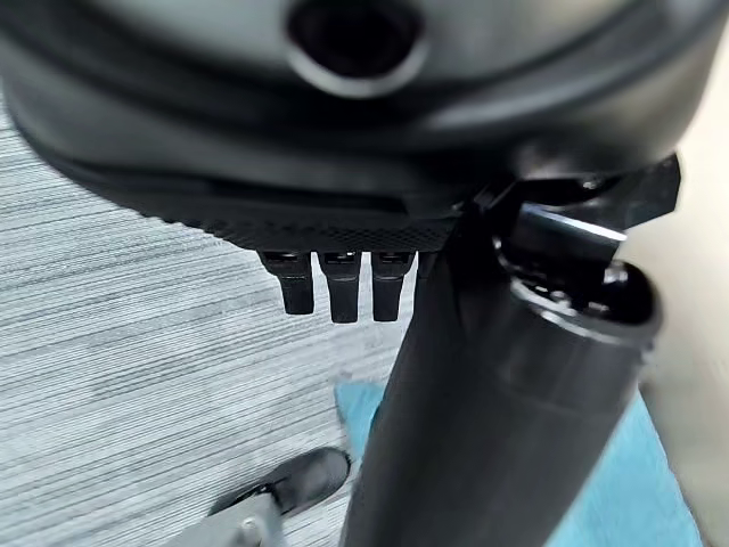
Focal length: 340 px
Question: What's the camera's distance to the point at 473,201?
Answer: ~6.2 centimetres

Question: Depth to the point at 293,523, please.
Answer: ~51.1 centimetres

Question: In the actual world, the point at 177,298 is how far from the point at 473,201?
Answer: ~57.8 centimetres

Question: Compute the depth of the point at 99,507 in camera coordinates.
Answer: ~47.8 centimetres

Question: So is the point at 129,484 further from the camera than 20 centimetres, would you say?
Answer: yes

